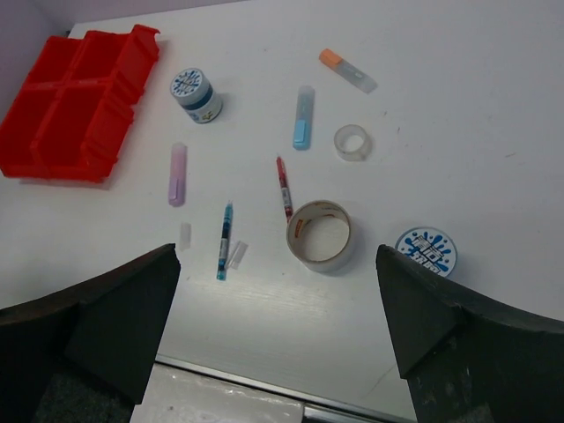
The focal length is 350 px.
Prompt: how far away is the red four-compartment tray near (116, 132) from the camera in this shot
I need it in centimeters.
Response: 63.8 cm.

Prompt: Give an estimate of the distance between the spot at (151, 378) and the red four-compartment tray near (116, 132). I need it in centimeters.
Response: 43.2 cm.

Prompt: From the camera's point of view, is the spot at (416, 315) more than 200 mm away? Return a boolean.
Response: False

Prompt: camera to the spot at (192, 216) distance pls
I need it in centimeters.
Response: 54.9 cm.

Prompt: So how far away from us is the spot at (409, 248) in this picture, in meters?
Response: 0.369 m.

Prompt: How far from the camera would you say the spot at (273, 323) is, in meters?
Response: 0.449 m.

